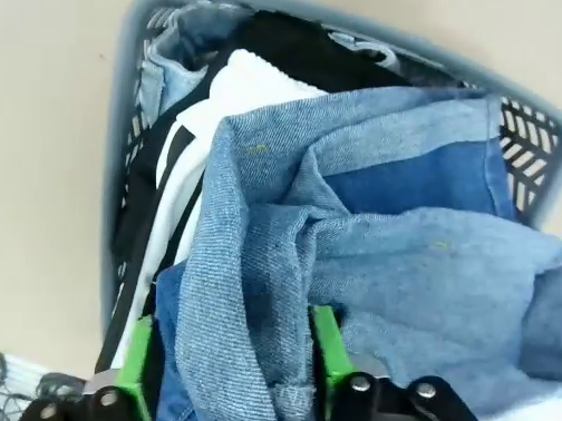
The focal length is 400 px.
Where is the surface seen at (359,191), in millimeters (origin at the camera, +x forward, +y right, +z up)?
(173, 34, 9)

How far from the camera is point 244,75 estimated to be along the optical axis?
14.8cm

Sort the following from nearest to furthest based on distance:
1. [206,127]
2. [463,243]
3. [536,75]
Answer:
[206,127] < [463,243] < [536,75]

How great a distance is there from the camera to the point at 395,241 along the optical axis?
0.524 feet

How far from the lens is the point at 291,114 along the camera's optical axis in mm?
146

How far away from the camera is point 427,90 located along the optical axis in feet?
0.576

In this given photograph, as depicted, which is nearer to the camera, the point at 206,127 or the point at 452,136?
the point at 206,127

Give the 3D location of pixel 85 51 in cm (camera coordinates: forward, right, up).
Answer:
(25.8, -14.2, 12.0)

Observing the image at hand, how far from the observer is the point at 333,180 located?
170 mm

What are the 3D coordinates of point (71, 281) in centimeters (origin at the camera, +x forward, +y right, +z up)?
(36.1, -20.8, -6.9)

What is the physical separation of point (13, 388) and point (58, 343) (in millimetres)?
477

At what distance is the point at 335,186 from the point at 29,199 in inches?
11.35

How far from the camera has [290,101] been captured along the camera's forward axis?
0.146 metres

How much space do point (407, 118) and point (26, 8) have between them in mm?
280

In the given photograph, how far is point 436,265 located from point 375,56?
11.0cm

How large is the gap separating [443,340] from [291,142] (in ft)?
0.375

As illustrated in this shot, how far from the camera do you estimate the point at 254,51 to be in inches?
6.51

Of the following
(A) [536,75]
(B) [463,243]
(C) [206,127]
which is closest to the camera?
(C) [206,127]

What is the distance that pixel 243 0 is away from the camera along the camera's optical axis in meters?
0.141

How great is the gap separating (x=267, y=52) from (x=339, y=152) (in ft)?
0.176

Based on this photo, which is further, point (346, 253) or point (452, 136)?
point (452, 136)

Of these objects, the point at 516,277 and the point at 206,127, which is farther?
the point at 516,277

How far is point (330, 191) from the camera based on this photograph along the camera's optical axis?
156 mm
